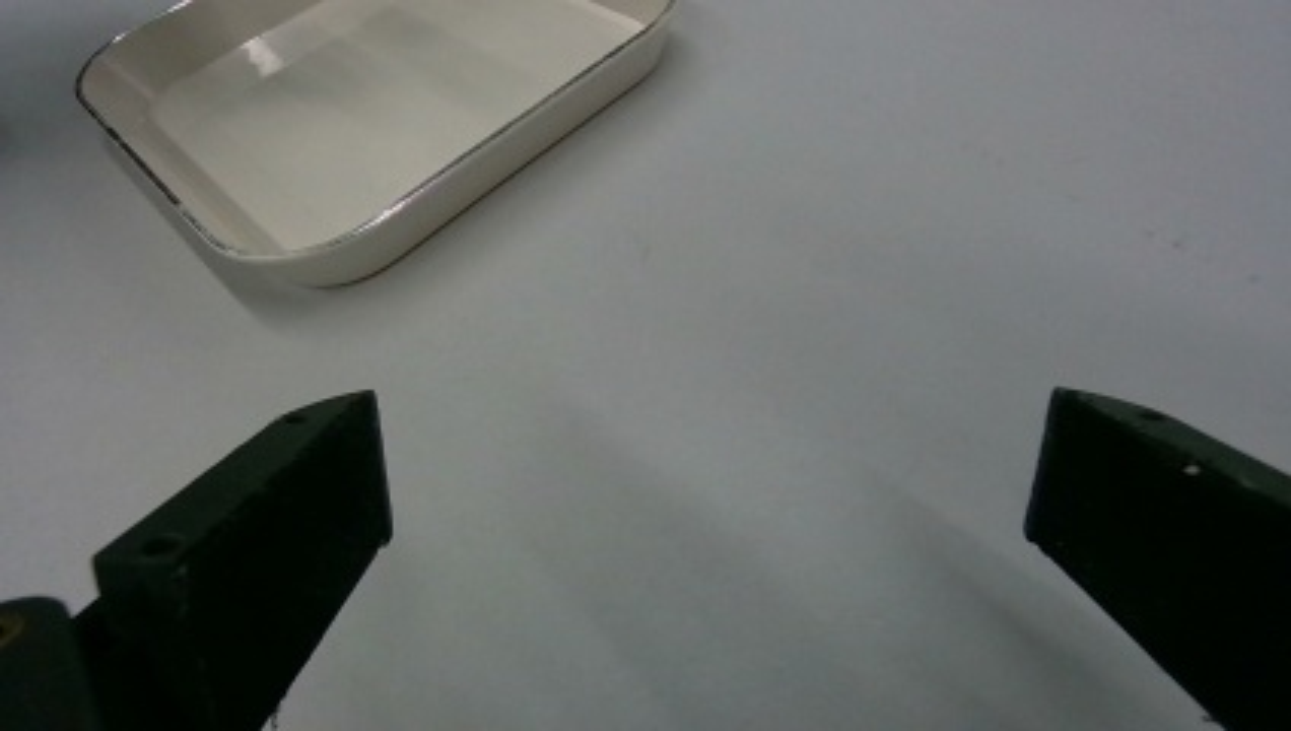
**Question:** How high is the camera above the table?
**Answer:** approximately 0.117 m

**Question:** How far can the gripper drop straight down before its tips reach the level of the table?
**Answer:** approximately 0.020 m

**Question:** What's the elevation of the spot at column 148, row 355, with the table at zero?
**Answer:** approximately 0.000 m

